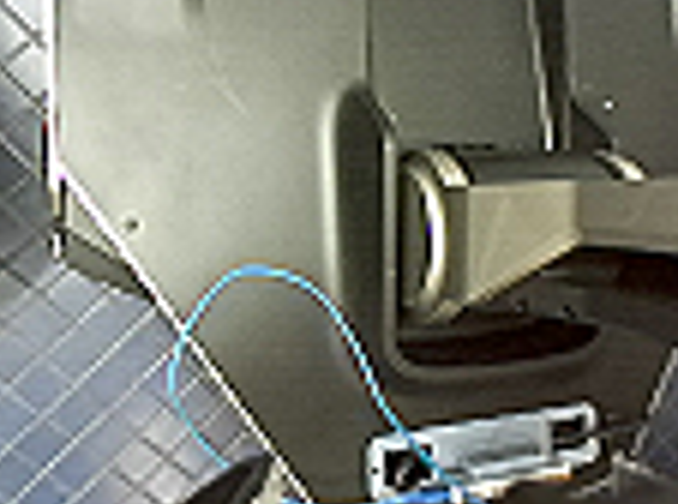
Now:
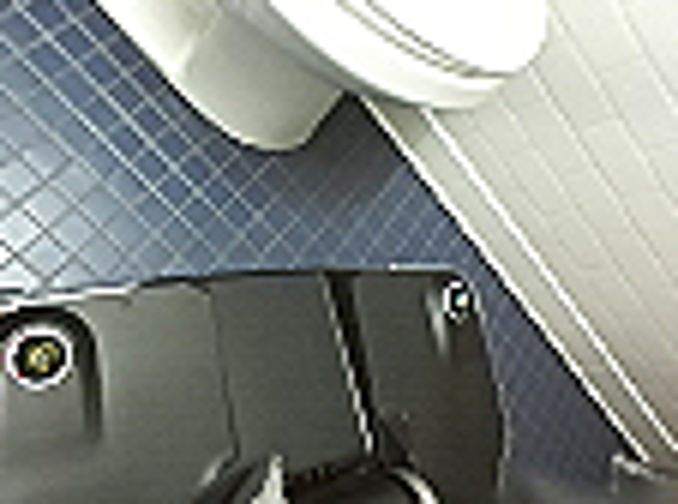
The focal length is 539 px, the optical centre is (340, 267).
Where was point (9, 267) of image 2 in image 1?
out of view
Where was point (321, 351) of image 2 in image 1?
[503, 2]
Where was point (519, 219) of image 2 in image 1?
out of view
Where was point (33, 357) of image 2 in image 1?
out of view
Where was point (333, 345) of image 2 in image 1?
out of view
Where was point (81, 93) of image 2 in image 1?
out of view
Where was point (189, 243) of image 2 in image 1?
out of view
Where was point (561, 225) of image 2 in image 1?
out of view
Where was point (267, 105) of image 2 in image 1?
out of view
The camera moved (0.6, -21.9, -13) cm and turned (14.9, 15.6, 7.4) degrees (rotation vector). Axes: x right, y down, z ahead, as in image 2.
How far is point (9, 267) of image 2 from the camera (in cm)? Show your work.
Same point in image 1: out of view, so can't triangulate
Depth by eye ≈ 72.7 cm
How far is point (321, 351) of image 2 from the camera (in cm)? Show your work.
Same point in image 1: (503, 2)
Lens distortion: small
Without the rotation = (503, 2) rotated by (-14.9, -15.6, -7.4) degrees = (322, 158)
Shift in y = 158 - 351 = -193 px
Pixels from centre = 158 - 267 = -109 px
Depth = (focal length * move down - pixels from centre * move ahead) / shift = (539 * (-21.9) - (-109) * (-13)) / (-193) = (-11804.1 - 1417) / (-193) = -13221.1 / (-193) = 68.5 cm
